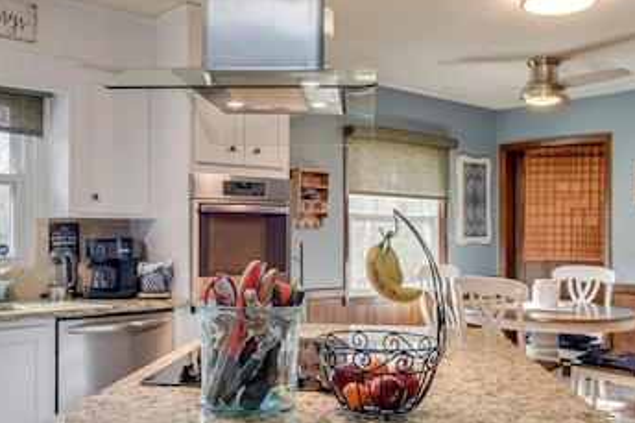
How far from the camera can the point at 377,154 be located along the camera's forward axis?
5.20 meters

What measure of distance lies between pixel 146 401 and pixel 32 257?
7.60 feet

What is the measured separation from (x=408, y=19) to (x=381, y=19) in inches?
5.8

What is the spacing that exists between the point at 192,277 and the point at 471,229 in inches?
129

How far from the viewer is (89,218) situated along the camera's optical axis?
137 inches

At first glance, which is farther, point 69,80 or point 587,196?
point 587,196

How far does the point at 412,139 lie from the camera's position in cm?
540

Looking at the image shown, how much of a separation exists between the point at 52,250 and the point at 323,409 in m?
2.51

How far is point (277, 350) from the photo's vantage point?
1275mm

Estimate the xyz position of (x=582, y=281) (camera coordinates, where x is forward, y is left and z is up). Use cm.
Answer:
(525, -204, -54)

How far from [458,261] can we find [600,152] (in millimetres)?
1567

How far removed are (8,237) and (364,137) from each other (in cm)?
210

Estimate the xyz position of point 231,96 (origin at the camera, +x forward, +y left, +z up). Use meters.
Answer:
(1.69, 0.22, 0.29)

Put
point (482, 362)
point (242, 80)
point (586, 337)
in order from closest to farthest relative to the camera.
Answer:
1. point (242, 80)
2. point (482, 362)
3. point (586, 337)

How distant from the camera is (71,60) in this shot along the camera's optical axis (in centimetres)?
332

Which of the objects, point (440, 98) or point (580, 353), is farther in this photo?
point (440, 98)

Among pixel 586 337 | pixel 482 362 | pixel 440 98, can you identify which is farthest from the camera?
pixel 440 98

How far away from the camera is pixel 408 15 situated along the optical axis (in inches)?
141

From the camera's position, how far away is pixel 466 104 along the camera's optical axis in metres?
5.99

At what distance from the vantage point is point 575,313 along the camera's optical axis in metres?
3.95

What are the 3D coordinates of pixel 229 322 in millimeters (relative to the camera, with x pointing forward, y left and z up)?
(1249, 166, -209)

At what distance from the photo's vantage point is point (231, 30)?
1516 mm

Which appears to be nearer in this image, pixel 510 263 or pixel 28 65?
pixel 28 65
